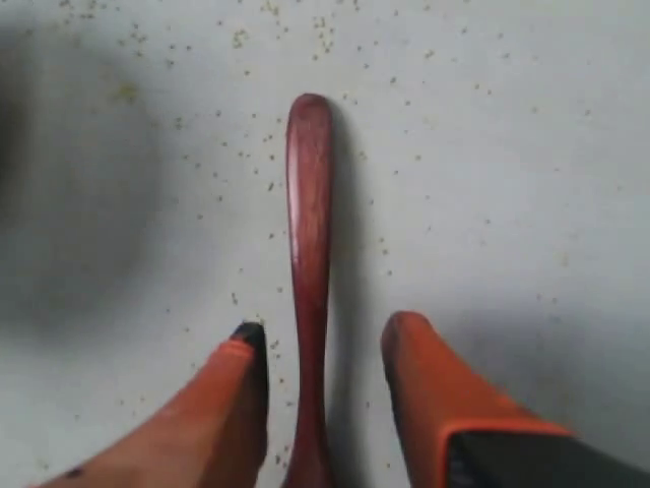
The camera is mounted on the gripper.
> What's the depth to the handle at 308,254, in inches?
5.9in
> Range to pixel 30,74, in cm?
17.0cm
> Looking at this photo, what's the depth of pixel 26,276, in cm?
17.3cm
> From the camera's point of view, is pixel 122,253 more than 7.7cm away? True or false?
true
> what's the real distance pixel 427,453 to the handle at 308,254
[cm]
7.3cm
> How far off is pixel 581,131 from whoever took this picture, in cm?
15.0cm
